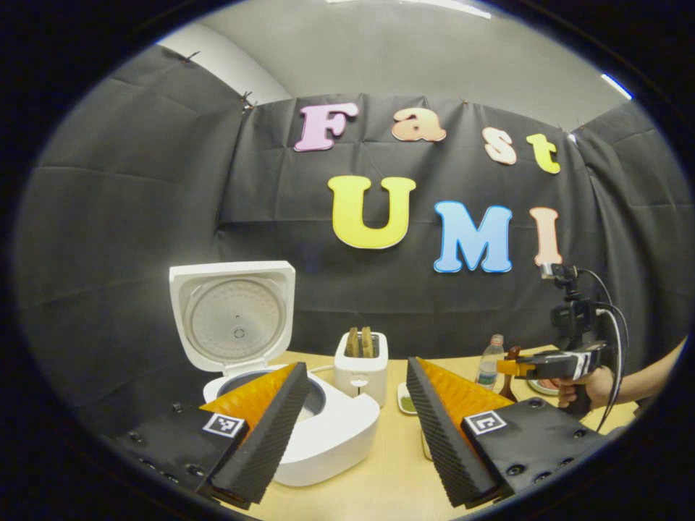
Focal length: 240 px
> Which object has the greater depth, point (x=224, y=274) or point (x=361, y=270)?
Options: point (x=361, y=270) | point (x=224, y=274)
point (x=361, y=270)
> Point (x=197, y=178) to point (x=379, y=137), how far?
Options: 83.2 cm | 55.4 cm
83.2 cm
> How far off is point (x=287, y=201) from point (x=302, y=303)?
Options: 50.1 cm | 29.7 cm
50.1 cm
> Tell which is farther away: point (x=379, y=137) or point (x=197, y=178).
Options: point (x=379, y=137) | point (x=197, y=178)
point (x=379, y=137)
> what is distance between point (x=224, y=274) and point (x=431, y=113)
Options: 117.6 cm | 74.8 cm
117.6 cm
